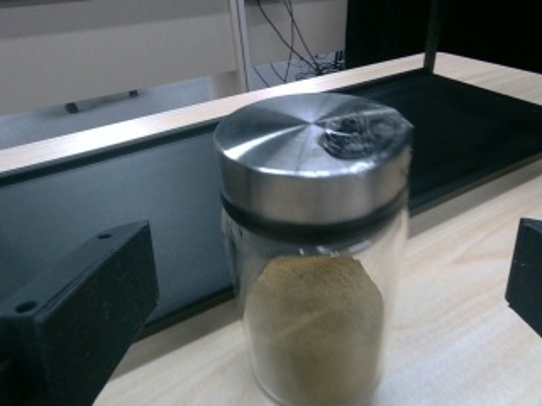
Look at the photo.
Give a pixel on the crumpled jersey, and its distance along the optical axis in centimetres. Not found
Tell me how far into the scene the spot at pixel (21, 46) sits, measured from the camera. Use centimetres. 123.1
Where in the image do you see the metal-lidded spice jar, and how far from the camera (in centimetres)? (315, 254), 11.6 cm
Where along the depth axis is the spot at pixel (524, 200), counting from the camera? Use centimetres. 27.6
